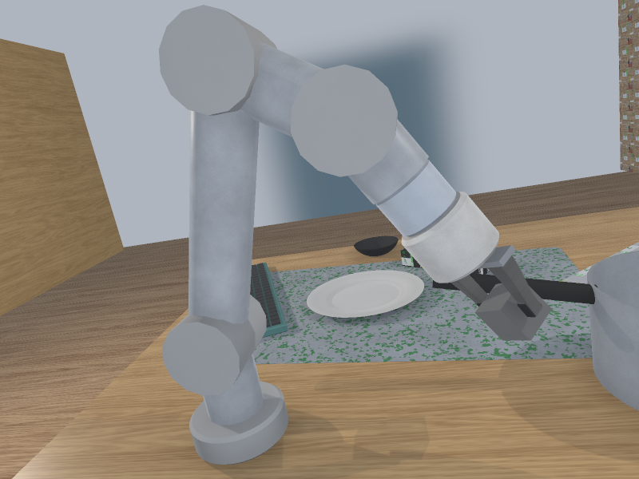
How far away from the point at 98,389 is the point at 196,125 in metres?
2.25

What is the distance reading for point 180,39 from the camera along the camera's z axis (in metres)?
0.36

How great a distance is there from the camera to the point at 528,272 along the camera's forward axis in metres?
0.82

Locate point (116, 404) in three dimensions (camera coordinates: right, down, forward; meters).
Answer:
(-0.299, 0.242, 0.636)

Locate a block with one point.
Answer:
(510, 315)

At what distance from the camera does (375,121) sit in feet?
1.11

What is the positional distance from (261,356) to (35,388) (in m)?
2.28

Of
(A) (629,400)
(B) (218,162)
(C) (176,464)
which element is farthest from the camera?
(C) (176,464)

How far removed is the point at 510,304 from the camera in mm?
400

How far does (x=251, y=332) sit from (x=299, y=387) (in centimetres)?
15.7

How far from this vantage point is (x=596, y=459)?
15.44 inches

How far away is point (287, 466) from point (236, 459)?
0.06 metres

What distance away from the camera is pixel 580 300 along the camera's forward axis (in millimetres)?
471

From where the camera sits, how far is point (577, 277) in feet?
2.50

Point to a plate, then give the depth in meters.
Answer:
[365, 294], 0.855 meters

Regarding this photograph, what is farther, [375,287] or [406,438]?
[375,287]

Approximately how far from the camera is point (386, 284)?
2.901ft

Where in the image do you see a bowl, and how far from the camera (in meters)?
(376, 243), 1.157 meters

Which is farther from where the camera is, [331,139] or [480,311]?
[480,311]

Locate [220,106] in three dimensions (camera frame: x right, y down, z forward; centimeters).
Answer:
(-8.5, -11.4, 37.2)
